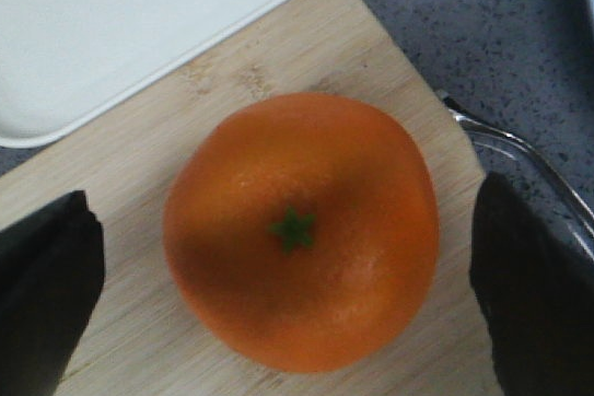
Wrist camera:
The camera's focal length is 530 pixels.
Query: Could you tell me whether the orange at x=301, y=214 would fit into a gap 3 centimeters wide? True or false?
Result: False.
Query: What's the straight distance from the orange at x=301, y=214 over to the cutting board at x=144, y=352? Give it in cm. Digits only.
Result: 8.7
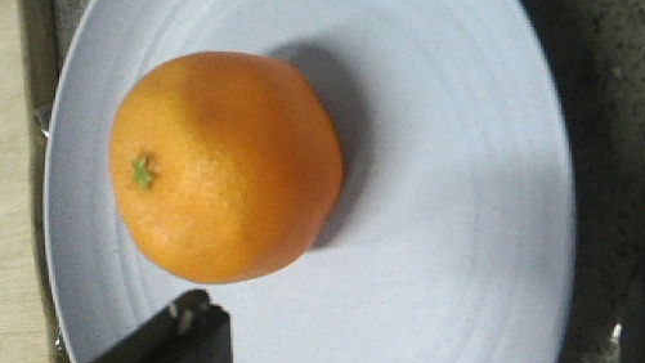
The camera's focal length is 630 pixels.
Query: What's the straight distance from the plate at x=395, y=353 over to the orange at x=227, y=160? Give it in cm. Digits only.
Result: 8.6
